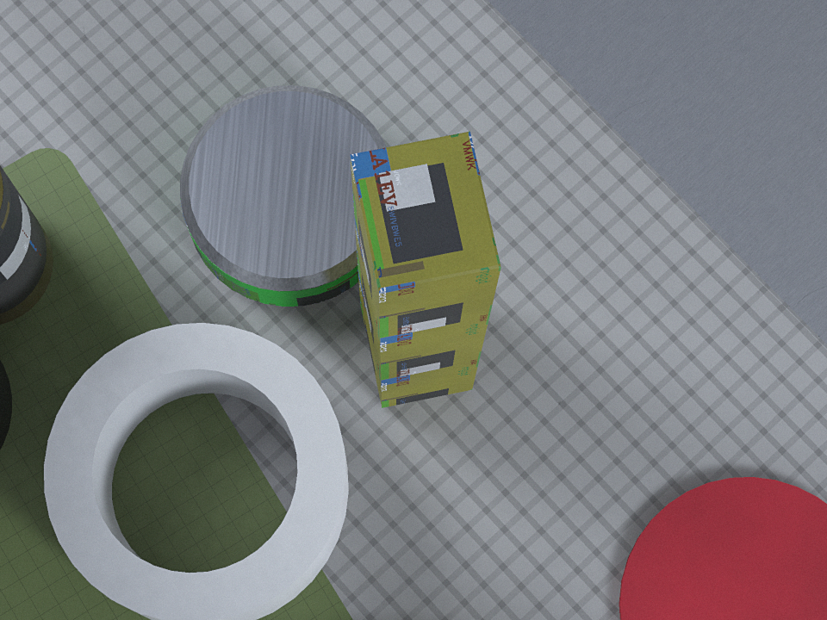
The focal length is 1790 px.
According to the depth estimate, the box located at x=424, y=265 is 20.9 inches from the camera.
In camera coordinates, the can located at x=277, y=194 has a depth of 27.6 inches.
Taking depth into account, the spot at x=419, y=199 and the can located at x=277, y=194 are 6.9 inches apart.
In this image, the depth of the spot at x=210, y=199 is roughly 27.6 inches.
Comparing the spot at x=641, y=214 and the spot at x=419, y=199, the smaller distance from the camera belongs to the spot at x=419, y=199.
